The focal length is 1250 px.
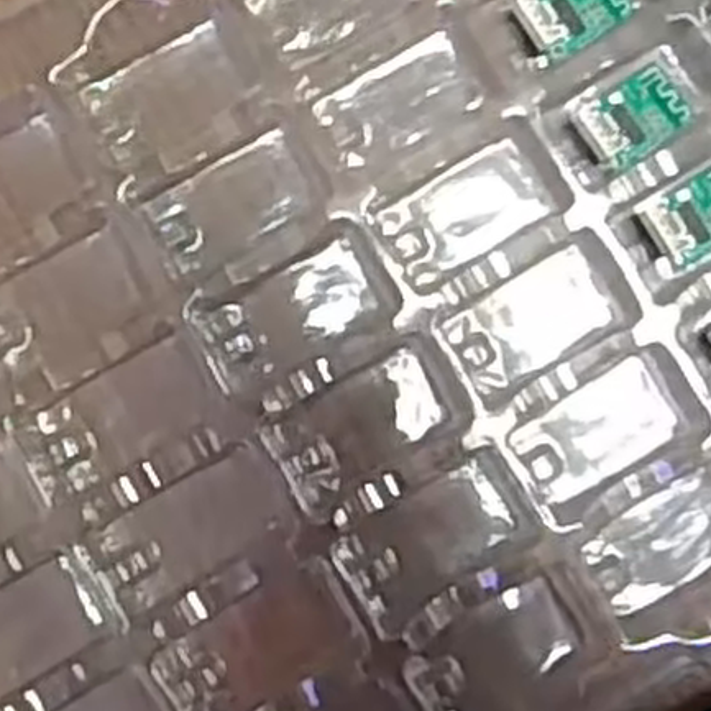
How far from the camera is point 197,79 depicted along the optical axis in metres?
0.294

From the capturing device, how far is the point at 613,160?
290mm

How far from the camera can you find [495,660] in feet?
0.972

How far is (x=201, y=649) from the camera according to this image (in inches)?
11.42

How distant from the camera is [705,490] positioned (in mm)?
292

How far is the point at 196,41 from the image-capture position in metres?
0.293

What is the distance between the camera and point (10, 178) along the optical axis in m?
0.293
